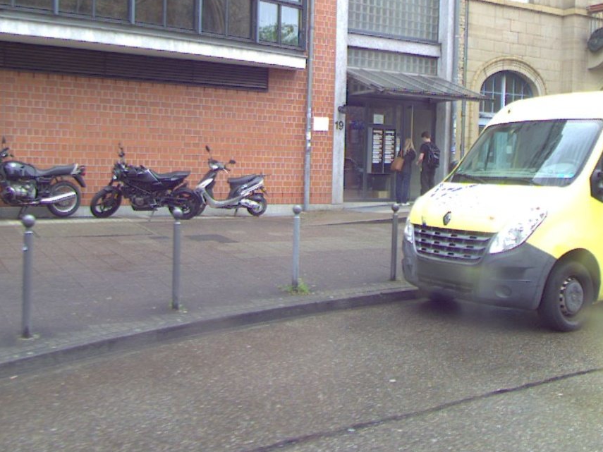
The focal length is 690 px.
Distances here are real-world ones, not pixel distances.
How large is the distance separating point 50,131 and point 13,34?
5.83ft

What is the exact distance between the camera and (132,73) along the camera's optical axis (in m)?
13.5

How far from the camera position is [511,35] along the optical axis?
18.7m

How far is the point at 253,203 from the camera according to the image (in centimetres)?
1416

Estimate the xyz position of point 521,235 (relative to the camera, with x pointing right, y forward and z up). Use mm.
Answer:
(2101, 6677, -75)

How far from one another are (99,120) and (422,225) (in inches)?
314

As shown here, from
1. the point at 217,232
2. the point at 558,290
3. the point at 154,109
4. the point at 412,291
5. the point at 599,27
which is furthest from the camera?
the point at 599,27

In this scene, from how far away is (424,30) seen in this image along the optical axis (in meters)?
17.6

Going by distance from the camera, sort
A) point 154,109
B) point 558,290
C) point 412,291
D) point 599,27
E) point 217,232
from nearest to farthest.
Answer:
point 558,290 → point 412,291 → point 217,232 → point 154,109 → point 599,27

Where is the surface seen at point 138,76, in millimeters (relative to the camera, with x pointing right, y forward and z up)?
(-3232, 13557, 2851)

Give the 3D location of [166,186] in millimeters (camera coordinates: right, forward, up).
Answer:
(-2511, 12856, 716)

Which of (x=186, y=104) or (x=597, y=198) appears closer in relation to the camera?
(x=597, y=198)

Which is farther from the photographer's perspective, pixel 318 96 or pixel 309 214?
pixel 318 96

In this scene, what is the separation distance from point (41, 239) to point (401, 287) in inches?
193

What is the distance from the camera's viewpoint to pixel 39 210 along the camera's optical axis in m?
12.2

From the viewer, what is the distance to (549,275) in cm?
672

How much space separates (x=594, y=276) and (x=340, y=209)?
7.96 metres

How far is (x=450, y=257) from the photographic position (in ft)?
23.1

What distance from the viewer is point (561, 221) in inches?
266

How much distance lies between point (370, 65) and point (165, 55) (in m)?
5.48

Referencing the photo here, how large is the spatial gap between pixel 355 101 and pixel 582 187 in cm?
1218

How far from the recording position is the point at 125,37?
12.5 metres
